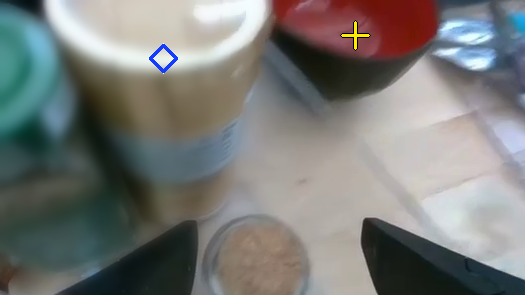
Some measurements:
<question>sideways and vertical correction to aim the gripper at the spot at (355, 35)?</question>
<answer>Shift 6.0 centimeters to the right and 6.8 centimeters up.</answer>
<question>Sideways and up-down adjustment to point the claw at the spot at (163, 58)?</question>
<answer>It needs 3.0 centimeters to the left and 5.5 centimeters up.</answer>
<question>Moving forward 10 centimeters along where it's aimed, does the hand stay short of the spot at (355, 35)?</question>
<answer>yes</answer>
